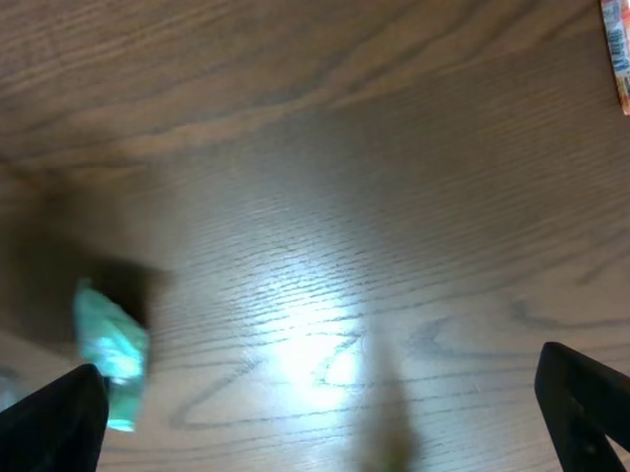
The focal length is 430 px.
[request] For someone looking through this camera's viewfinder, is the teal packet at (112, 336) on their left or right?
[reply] Left.
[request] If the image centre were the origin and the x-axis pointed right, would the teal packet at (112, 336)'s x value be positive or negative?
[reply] Negative.
